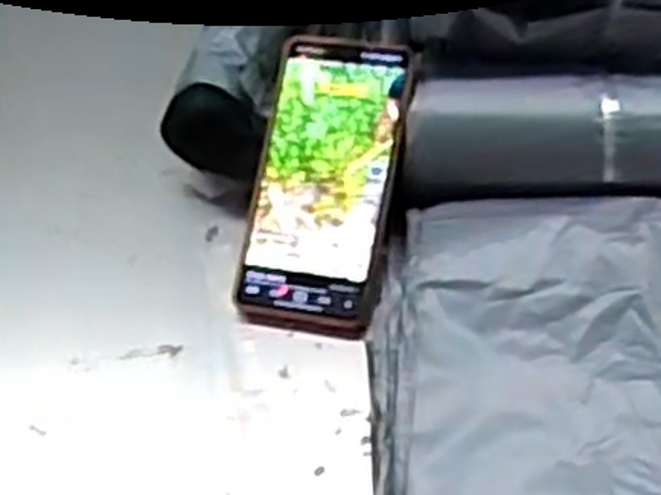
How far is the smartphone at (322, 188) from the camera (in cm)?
60.9
